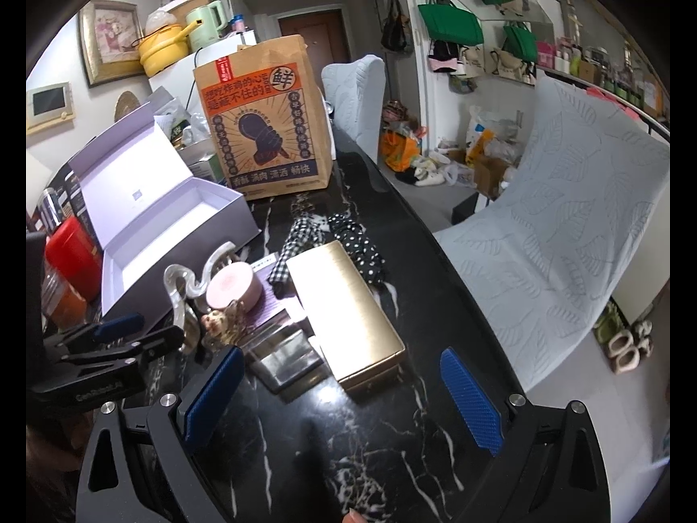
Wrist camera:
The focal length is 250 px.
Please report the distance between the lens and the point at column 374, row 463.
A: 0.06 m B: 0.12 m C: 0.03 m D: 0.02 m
B
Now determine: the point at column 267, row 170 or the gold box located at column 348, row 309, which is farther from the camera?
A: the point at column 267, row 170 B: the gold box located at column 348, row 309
A
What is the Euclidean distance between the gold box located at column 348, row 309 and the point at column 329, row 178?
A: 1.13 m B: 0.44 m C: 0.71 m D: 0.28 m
D
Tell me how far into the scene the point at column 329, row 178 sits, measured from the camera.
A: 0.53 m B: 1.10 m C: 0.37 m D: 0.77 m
C
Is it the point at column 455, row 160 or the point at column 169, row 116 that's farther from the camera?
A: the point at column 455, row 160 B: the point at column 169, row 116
A
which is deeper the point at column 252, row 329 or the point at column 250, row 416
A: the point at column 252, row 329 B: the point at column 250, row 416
A
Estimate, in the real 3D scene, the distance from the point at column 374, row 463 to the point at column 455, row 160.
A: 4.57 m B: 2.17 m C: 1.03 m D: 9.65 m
B
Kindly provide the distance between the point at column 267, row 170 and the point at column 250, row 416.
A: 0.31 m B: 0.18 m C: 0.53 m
A
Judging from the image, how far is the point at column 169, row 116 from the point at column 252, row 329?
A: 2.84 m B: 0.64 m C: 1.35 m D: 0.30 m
B
